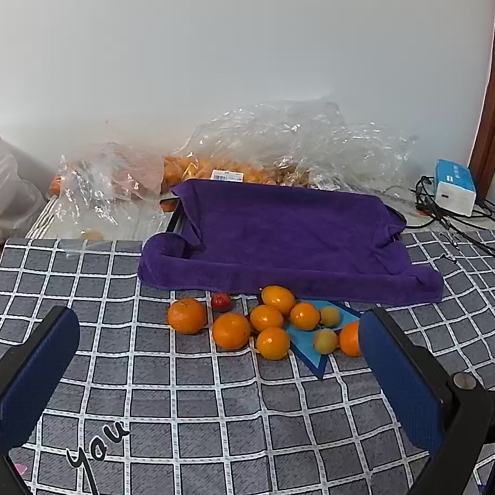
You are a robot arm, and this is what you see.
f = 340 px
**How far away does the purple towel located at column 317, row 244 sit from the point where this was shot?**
19 inches

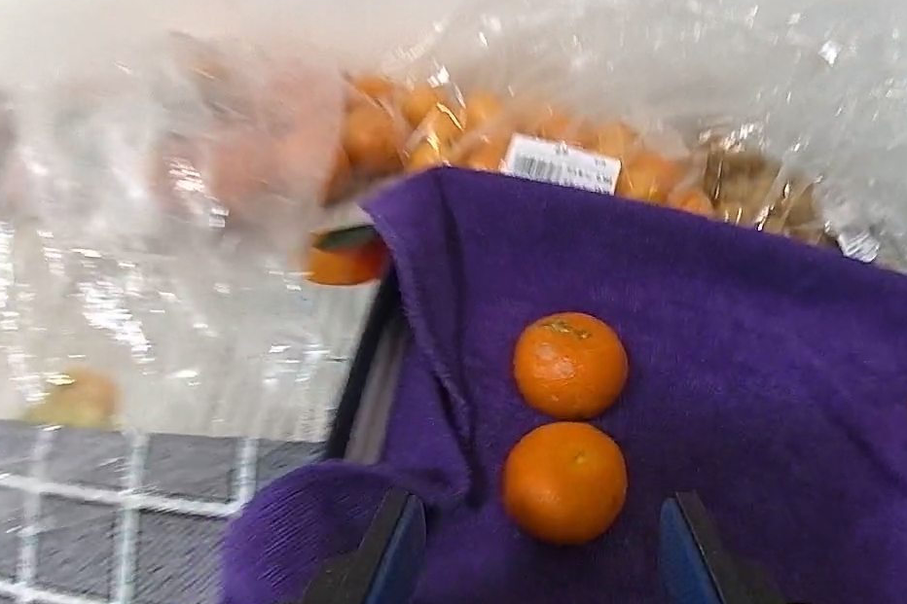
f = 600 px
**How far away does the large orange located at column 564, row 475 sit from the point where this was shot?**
7 inches

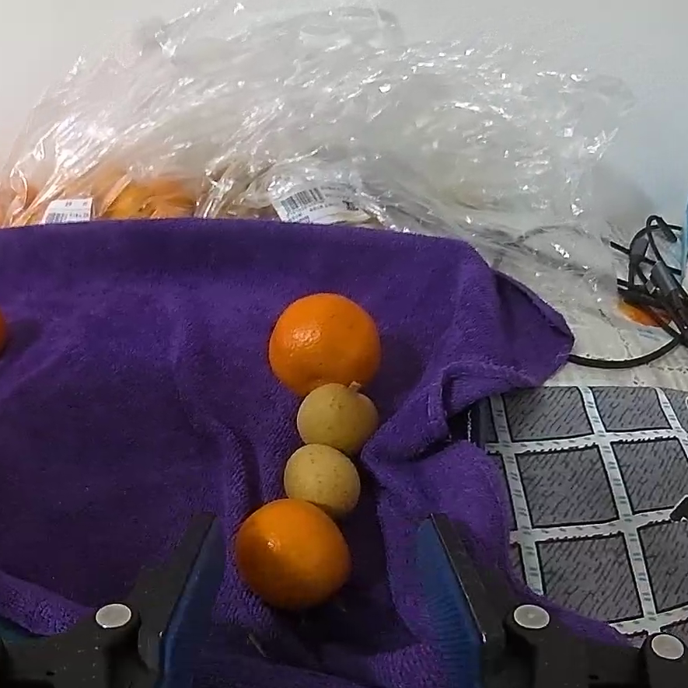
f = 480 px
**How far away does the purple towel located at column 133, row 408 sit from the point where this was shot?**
8 inches

